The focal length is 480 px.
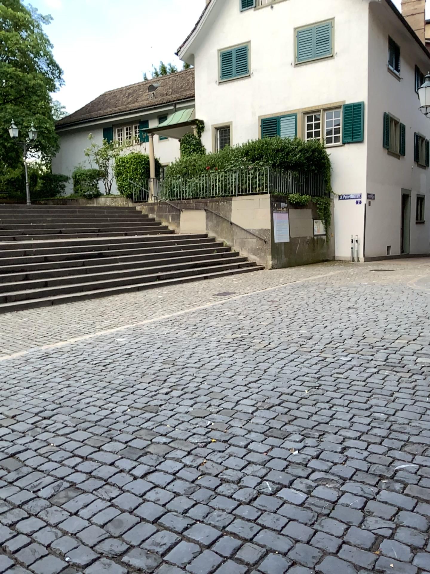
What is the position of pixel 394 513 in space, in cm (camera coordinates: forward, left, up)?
(231, -86, -111)

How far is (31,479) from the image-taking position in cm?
281

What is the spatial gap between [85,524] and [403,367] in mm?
3183

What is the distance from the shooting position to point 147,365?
4953 mm

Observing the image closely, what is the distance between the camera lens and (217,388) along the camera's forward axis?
415cm

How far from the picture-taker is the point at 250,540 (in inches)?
84.8

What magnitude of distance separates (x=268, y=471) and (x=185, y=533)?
68 cm

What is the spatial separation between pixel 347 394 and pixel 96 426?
1974 millimetres

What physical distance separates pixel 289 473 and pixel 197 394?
1.44 m

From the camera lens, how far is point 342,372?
439 cm

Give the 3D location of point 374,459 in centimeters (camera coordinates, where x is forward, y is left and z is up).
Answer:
(281, -93, -103)

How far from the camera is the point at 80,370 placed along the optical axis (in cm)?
493

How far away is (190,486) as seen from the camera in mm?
2623

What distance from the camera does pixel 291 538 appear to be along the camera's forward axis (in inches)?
85.1

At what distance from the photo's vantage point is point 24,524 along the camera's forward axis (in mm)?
2369

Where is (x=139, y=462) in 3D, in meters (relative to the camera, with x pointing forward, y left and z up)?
(2.93, 0.47, -1.09)
